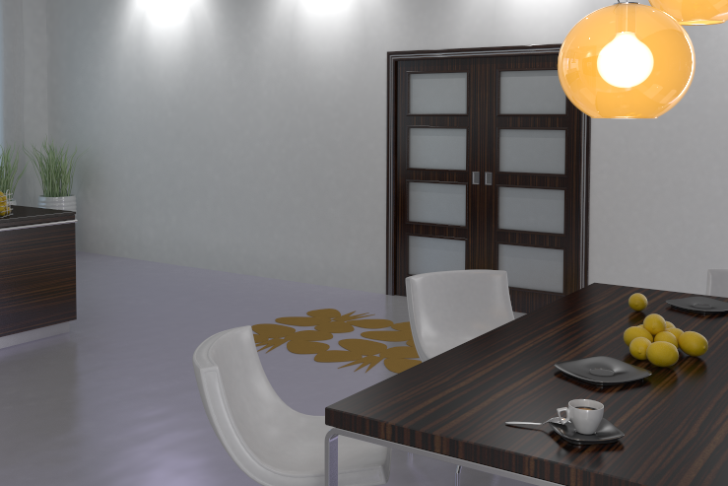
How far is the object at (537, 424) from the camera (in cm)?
210.9
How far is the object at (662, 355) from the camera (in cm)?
261.5
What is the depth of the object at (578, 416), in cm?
205.6
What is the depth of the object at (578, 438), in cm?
206.2
